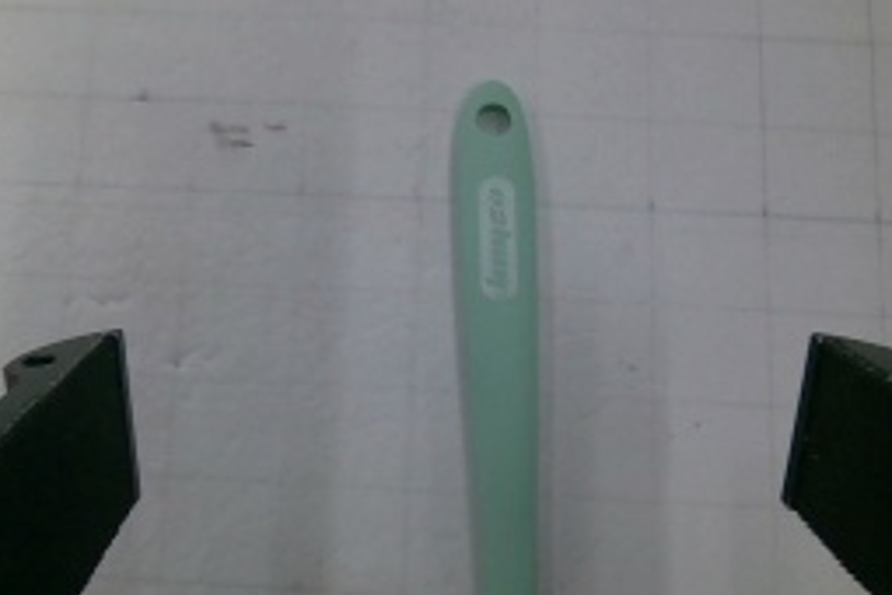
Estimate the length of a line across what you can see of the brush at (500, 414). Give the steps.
True size ≈ 1.5 cm
Opposite edges: (463, 416), (540, 413)
Size in the image = √((540 − 463)² + (416 − 413)²) = 77 px
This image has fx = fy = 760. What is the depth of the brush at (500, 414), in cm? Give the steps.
Depth = focal length × true size / size in the image = 760 × 1.5 / 77 = 14.8 cm
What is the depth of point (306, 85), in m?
0.161
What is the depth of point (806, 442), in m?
0.095
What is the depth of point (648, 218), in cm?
15.6
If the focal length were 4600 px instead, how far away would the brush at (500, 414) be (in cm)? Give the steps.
Depth = focal length × true size / size in the image = 4600 × 1.5 / 77 = 89.6 cm
